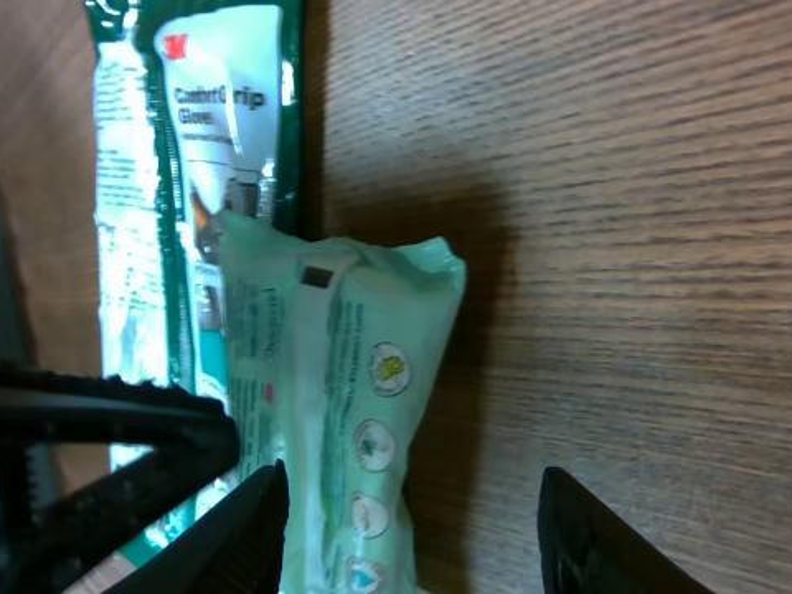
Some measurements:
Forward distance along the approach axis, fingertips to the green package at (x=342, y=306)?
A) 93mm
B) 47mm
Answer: B)
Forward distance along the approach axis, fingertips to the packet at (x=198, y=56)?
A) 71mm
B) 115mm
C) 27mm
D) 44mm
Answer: B)
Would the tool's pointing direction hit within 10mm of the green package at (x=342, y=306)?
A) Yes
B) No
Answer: B)
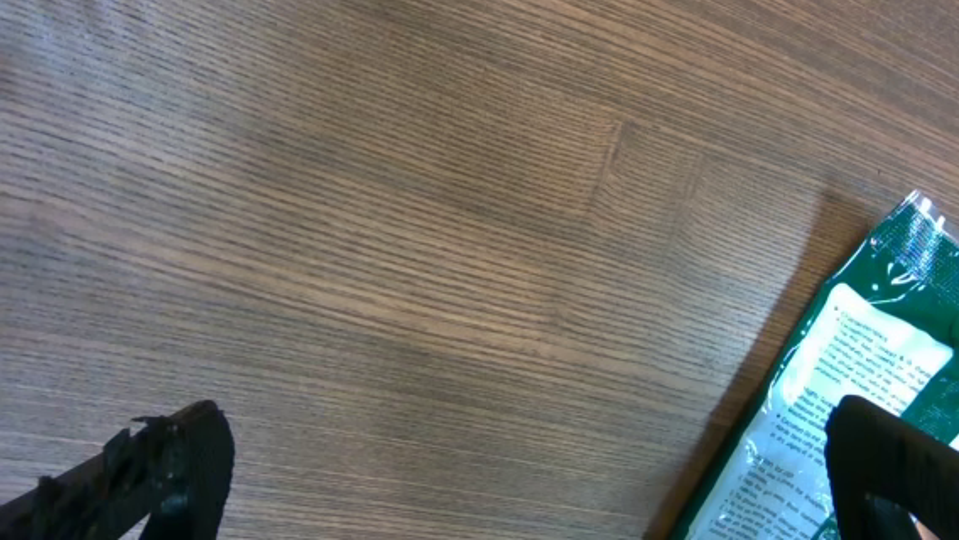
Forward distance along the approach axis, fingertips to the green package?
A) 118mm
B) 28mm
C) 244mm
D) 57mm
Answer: A)
